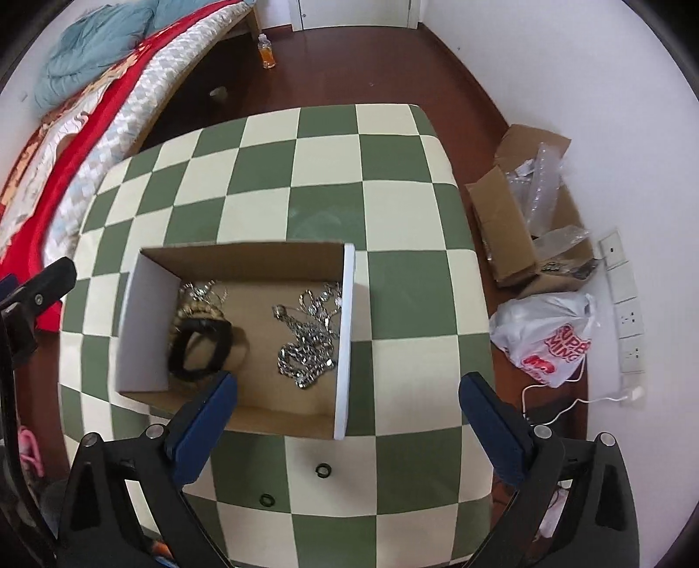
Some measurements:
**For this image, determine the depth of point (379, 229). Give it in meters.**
Roughly 0.248 m.

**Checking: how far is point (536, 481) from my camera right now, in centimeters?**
Roughly 4.3 cm.

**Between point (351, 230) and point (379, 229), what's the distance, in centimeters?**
Roughly 2.6 cm.

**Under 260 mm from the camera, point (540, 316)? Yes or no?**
No.

